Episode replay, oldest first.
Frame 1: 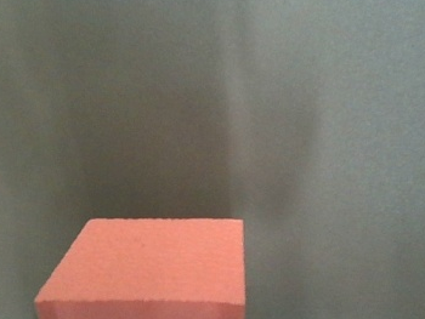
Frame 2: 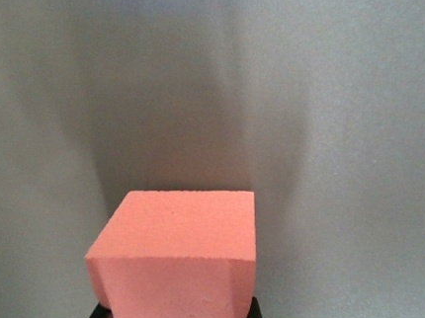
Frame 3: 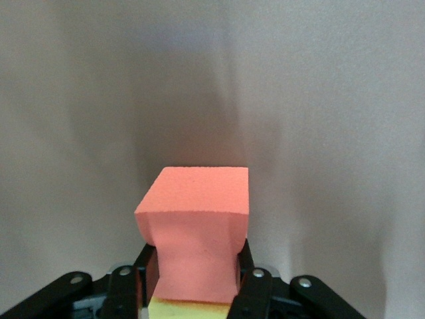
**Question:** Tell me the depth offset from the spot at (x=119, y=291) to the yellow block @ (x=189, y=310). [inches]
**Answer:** Approx. 2.0 in

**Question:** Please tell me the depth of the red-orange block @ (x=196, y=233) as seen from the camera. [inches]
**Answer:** Approx. 5.1 in

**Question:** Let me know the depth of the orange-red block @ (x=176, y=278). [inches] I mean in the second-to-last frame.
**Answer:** Approx. 4.9 in

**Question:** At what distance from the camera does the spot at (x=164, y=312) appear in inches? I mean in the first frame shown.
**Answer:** Approx. 4.8 in

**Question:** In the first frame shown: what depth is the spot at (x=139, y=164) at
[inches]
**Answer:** Approx. 7.9 in

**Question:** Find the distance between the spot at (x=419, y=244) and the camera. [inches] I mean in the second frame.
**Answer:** Approx. 6.9 in

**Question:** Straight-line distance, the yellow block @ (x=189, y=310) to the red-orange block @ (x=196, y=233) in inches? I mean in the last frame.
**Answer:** Approx. 2.1 in

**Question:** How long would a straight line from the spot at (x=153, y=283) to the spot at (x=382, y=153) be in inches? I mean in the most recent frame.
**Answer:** Approx. 6.3 in

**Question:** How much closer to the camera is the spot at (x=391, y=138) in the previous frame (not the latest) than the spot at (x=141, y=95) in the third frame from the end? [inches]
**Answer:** 1.2 in

